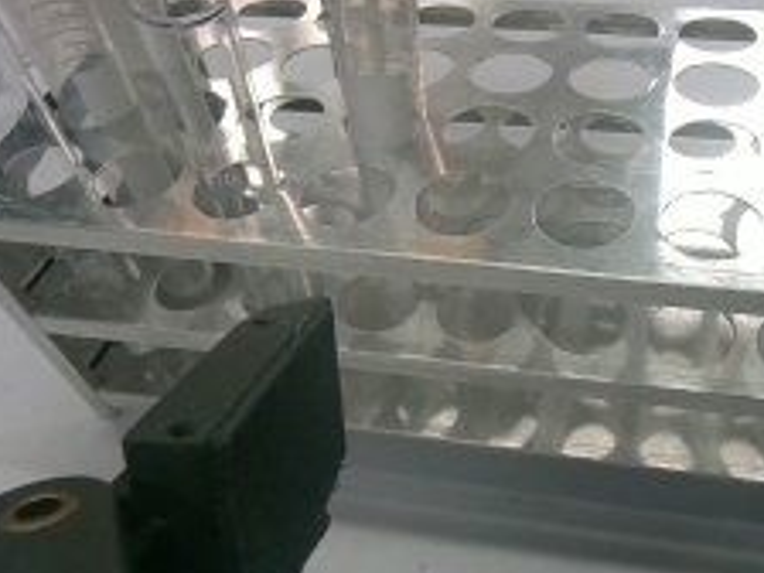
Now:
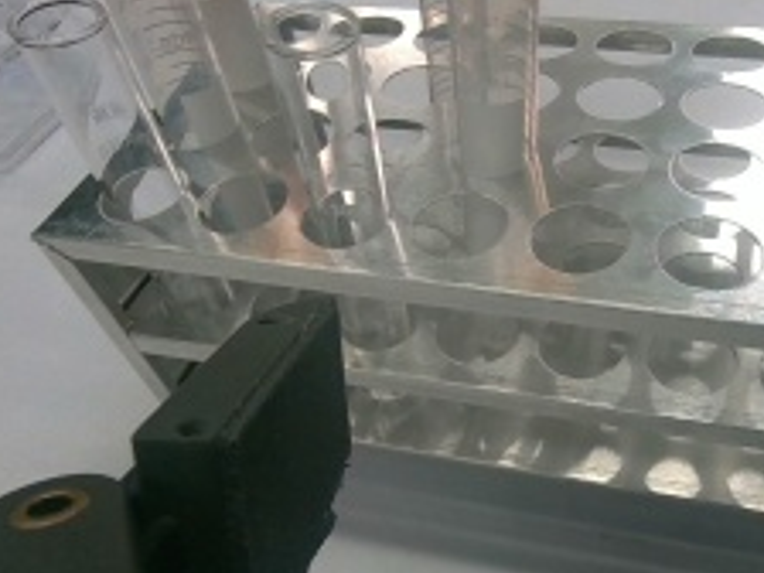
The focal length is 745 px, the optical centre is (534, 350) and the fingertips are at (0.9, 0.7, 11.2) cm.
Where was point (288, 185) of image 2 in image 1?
[182, 160]
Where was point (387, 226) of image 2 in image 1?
[279, 196]
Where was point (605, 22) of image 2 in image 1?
[499, 1]
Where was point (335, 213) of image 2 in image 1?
[228, 184]
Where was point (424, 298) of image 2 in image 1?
[331, 266]
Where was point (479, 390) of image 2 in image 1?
[400, 360]
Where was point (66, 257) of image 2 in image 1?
out of view
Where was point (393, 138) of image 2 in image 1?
[296, 115]
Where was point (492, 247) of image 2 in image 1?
[379, 213]
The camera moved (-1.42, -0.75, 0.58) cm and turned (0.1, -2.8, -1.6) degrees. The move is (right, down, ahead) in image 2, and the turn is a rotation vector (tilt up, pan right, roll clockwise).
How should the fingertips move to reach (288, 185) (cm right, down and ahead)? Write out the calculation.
Match in image 1: (182, 160)
Lens distortion: small
Corrected for the turn = (182, 160) rotated by (-0.1, 2.8, 1.6) degrees = (231, 156)
Shift in x = 231 - 288 = -57 px
Pixels from centre = 231 - 534 = -303 px
Depth = (focal length * move right - pixels from centre * move ahead) / shift = (745 * (-1.42) - (-303) * 0.58) / (-57) = (-1057.9 - (-175.74)) / (-57) = -882.16 / (-57) = 15.5 cm
Right of the camera = (x - centre x) * depth / focal length = (288 - 534) * 15.5 / 745 = -5.1 cm
Down from the camera = (y - centre y) * depth / focal length = (185 - 350) * 15.5 / 745 = -3.4 cm
From the fingertips = (right, down, depth) - fingertips = (-5.1, -3.4, 15.5) - (0.9, 0.7, 11.2) = (-6.0, -4.1, 4.3) cm
Between the fingers? no
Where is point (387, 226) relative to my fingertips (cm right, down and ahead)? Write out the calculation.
Match in image 1: (279, 196)
Lens distortion: small
Corrected for the turn = (279, 196) rotated by (-0.1, 2.8, 1.6) degrees = (323, 193)
Shift in x = 323 - 387 = -64 px
Pixels from centre = 323 - 534 = -211 px
Depth = (focal length * move right - pixels from centre * move ahead) / shift = (745 * (-1.42) - (-211) * 0.58) / (-64) = (-1057.9 - (-122.38)) / (-64) = -935.52 / (-64) = 14.6 cm
Right of the camera = (x - centre x) * depth / focal length = (387 - 534) * 14.6 / 745 = -2.9 cm
Down from the camera = (y - centre y) * depth / focal length = (226 - 350) * 14.6 / 745 = -2.4 cm
From the fingertips = (right, down, depth) - fingertips = (-2.9, -2.4, 14.6) - (0.9, 0.7, 11.2) = (-3.8, -3.1, 3.4) cm
Between the fingers? no
